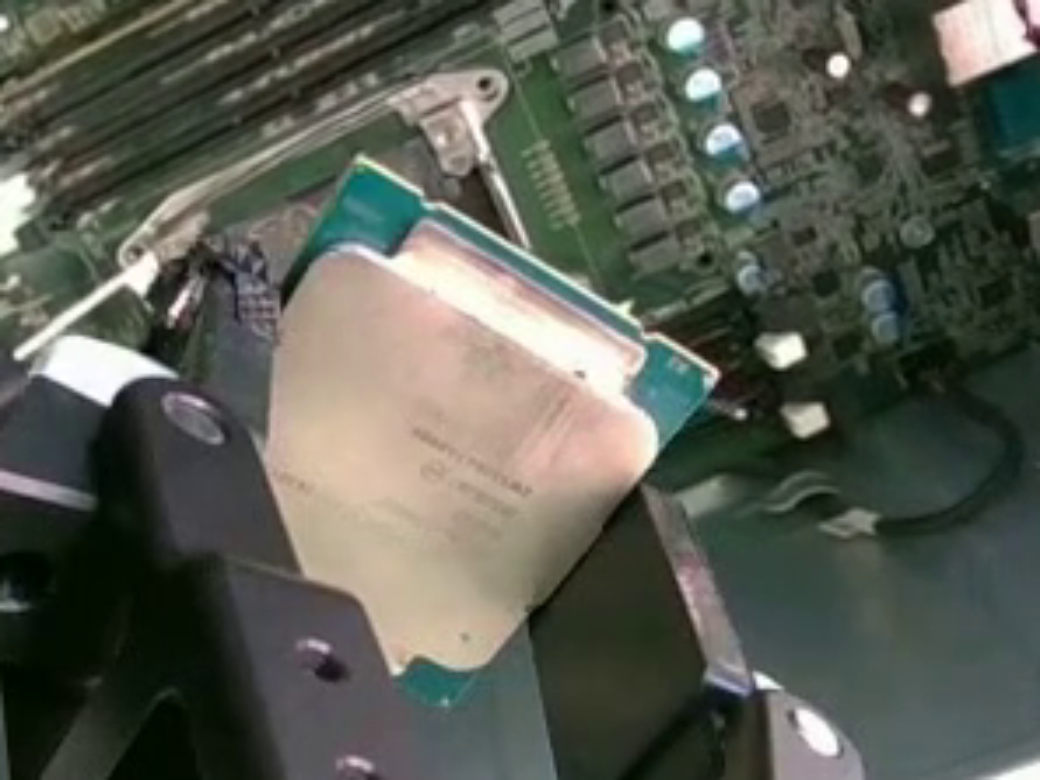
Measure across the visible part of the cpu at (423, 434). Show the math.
Actual size ≈ 4.2 cm
Edge pixels: (279, 342), (589, 540)
Apparent size = √((589 - 279)² + (540 - 342)²) = 368 px
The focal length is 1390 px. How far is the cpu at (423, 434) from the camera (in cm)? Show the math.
Depth = focal length · actual size / apparent size = 1390 · 4.2 / 368 = 15.9 cm
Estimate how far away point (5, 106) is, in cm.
31.9
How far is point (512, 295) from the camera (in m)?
0.14
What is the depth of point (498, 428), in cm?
14.9
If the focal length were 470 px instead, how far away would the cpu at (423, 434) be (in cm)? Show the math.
Depth = focal length · actual size / apparent size = 470 · 4.2 / 368 = 5.4 cm
